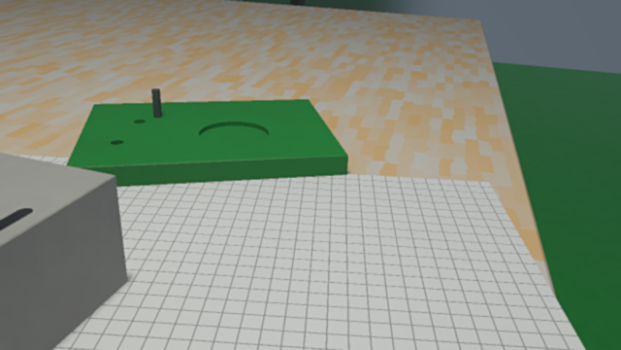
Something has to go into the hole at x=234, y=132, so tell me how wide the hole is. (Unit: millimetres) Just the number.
50
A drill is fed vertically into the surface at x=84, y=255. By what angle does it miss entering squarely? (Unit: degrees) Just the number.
90
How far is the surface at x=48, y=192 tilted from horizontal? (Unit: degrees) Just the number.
0
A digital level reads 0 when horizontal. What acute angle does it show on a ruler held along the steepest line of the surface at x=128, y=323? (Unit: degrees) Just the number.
0
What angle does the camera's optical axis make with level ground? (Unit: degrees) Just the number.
25
